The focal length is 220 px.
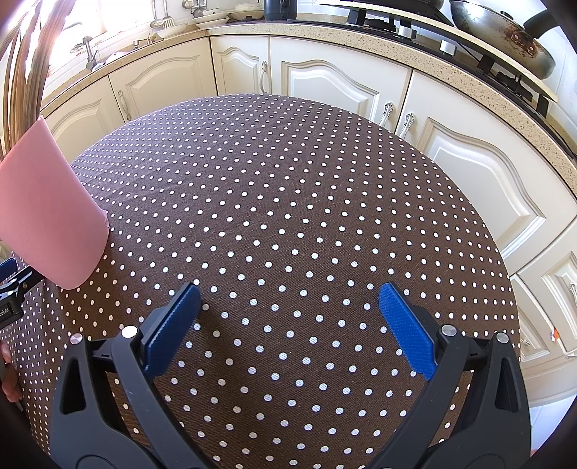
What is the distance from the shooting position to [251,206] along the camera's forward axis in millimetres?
157

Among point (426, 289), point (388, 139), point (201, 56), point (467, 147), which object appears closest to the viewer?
point (426, 289)

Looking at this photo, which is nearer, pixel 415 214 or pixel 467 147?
pixel 415 214

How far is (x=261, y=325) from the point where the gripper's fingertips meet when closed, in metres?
0.031

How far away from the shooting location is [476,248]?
13.6 cm

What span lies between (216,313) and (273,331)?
3.3cm

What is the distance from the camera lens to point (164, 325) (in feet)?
0.239

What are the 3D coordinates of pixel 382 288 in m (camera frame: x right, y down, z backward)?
(0.052, 0.036, -0.113)

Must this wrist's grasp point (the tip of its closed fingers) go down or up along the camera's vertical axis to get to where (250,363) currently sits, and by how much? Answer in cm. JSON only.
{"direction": "down", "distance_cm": 3.6}

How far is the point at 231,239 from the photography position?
5.56 inches

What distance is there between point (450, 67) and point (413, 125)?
0.152m

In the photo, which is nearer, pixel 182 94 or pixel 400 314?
pixel 400 314

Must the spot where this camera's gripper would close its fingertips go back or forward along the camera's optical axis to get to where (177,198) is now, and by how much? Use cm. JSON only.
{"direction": "forward", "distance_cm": 3.2}

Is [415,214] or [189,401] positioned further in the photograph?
[415,214]

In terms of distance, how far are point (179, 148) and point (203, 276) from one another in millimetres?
147

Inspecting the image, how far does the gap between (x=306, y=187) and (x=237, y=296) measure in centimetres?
9.5

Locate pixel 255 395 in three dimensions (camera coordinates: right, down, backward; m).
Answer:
(-0.018, 0.088, -0.087)

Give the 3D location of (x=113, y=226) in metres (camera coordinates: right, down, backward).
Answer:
(-0.149, 0.003, -0.145)

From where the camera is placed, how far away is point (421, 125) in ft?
1.135

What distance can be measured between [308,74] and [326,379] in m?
0.598

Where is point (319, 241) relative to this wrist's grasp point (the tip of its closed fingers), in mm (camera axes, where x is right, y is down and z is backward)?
(18, -24, -12)

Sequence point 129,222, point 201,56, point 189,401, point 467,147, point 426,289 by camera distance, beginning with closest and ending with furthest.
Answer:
point 189,401 → point 426,289 → point 129,222 → point 467,147 → point 201,56

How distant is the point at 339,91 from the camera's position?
44.6cm

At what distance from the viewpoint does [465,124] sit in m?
0.268

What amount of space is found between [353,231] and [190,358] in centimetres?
12.8

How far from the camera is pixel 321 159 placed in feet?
0.623

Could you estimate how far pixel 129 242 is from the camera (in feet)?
0.449
